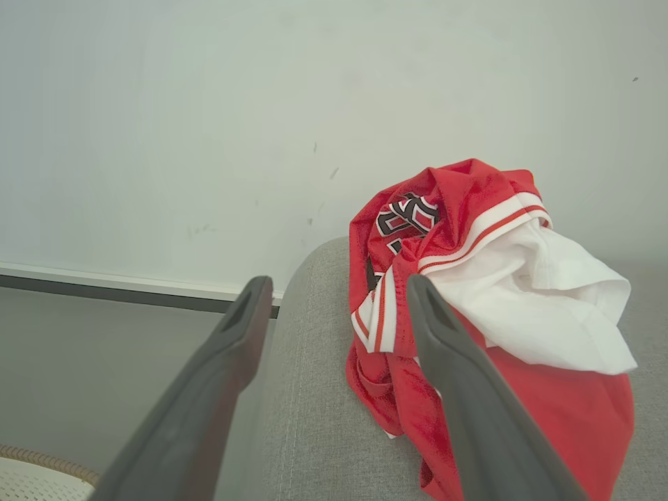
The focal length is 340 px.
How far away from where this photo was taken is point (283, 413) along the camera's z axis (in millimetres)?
268

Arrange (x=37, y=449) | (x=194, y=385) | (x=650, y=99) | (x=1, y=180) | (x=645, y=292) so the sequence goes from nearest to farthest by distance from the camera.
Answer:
(x=194, y=385), (x=645, y=292), (x=650, y=99), (x=37, y=449), (x=1, y=180)

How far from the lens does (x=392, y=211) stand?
233mm

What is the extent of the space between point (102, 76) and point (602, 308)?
607 mm

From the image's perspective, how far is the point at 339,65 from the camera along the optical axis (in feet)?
1.450

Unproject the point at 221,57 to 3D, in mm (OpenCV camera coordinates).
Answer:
(-140, -243, 453)

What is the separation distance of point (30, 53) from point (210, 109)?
24.4 cm

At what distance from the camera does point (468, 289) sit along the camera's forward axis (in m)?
0.187

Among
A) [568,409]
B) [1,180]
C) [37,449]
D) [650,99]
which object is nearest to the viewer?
[568,409]

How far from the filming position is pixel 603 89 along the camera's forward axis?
1.370 ft

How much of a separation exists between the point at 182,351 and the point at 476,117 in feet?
2.039

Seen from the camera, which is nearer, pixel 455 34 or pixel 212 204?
pixel 455 34

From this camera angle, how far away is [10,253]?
0.679m

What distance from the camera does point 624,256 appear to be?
0.548m

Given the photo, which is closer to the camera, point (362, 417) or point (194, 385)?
point (194, 385)

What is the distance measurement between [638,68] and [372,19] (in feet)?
1.080

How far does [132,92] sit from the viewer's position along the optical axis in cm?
48.7

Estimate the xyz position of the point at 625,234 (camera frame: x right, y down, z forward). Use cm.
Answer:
(47.5, -2.7, 52.5)

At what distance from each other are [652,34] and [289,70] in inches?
17.05

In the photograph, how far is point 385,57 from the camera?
432 mm

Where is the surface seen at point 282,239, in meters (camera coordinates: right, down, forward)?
(-0.086, -0.020, 0.599)

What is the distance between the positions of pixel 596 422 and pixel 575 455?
19 millimetres

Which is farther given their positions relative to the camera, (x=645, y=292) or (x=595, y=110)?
(x=595, y=110)
